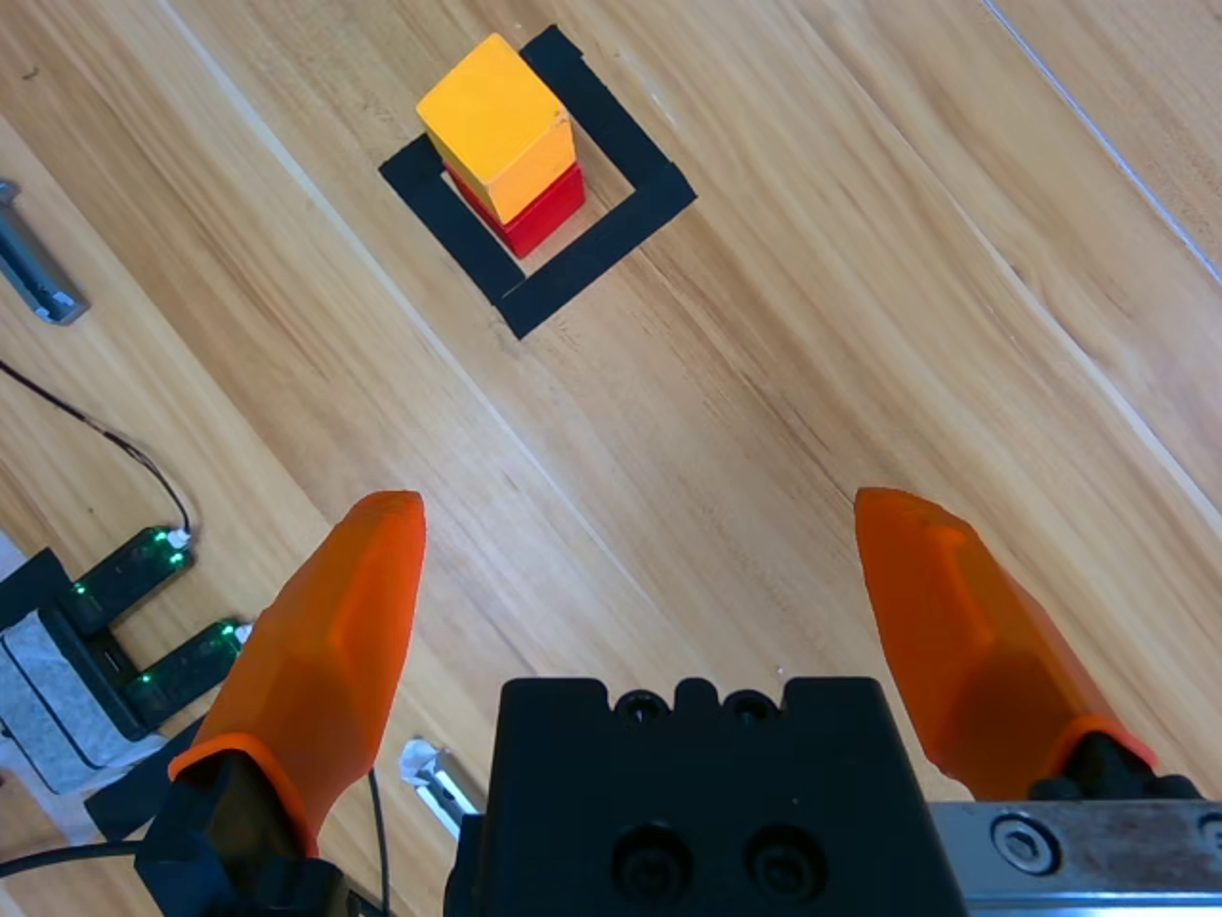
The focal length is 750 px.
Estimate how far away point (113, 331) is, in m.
0.340
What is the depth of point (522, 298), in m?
0.336
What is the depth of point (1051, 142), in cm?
32.9
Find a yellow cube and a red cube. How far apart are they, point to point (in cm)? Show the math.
Yellow cube: pixel (493, 119), depth ~ 24.7 cm
Red cube: pixel (562, 199), depth ~ 31.2 cm
Gap across the image ~ 1.9 cm
Depth gap = 31.2 - 24.7 = 6.5 cm
Total distance = sqrt(gap across the image**2 + depth gap**2) = sqrt(1.9**2 + 6.5**2) = 6.8 cm
